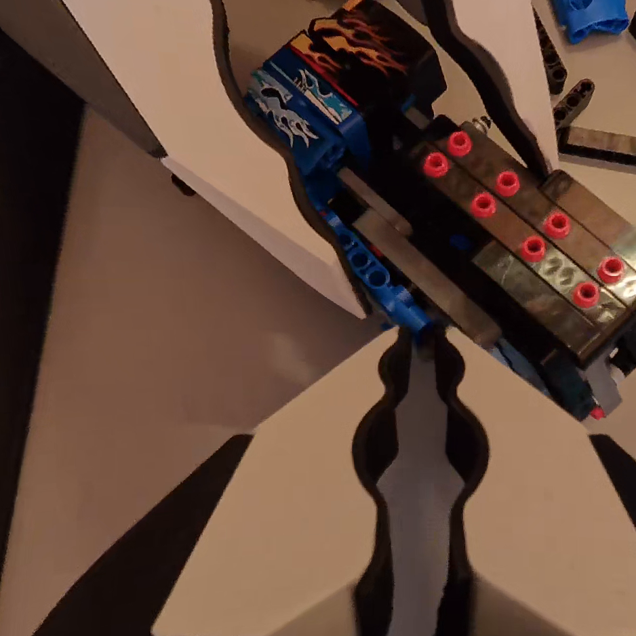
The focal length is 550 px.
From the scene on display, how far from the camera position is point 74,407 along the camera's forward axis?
23.5 cm

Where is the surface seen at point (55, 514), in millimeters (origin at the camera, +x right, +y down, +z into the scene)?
(-96, 77, 223)

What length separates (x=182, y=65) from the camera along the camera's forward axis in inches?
4.98

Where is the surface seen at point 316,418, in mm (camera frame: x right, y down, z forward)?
(1, 19, 98)

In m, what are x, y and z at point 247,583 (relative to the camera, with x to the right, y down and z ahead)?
(-0.008, 0.034, 0.069)

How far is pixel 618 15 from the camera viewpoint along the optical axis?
21.8 cm

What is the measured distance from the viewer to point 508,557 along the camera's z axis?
6.6 cm

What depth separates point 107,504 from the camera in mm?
220

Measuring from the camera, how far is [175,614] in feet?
0.218

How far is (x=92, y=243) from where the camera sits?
0.254 m

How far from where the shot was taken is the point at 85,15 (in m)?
0.123

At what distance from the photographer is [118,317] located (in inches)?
9.51
